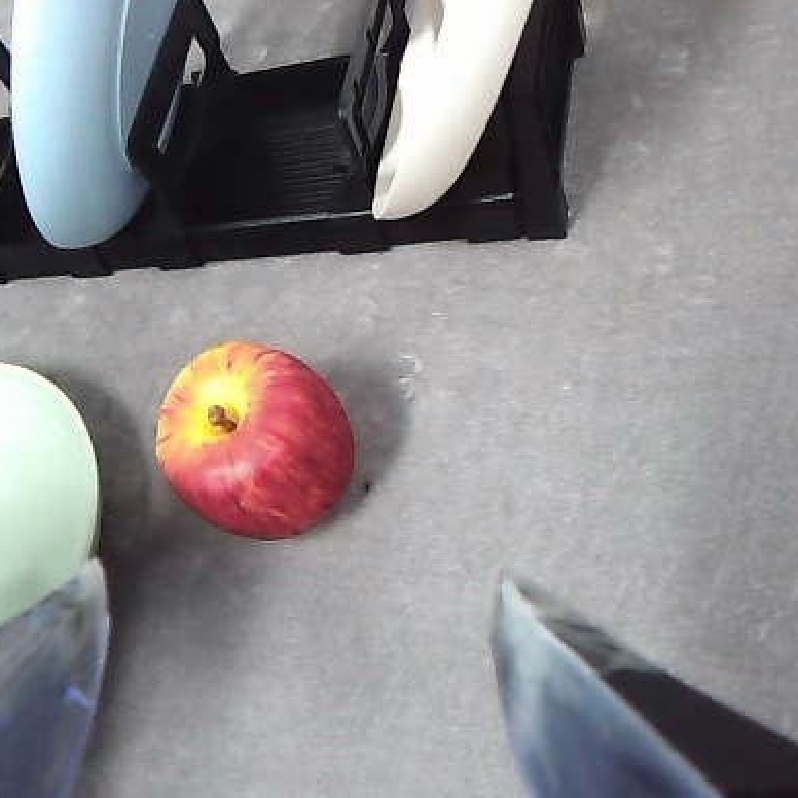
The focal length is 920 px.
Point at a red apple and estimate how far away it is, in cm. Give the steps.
Position in the image: (254, 443)
Opposite edges: (173, 379), (337, 503)
Size in pixels = √((337 - 173)² + (503 - 379)²) = 206 px
Actual size ≈ 7.6 cm
Distance = focal length · actual size / size in pixels = 920 · 7.6 / 206 = 33.9 cm
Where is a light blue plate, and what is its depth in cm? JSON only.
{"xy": [101, 70], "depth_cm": 35.4}
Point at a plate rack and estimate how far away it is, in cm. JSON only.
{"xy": [266, 155], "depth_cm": 47.2}
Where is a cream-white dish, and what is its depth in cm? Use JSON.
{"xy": [469, 50], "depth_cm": 28.5}
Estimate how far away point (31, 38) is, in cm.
32.5
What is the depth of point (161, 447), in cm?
33.9
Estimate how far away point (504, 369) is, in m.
0.37
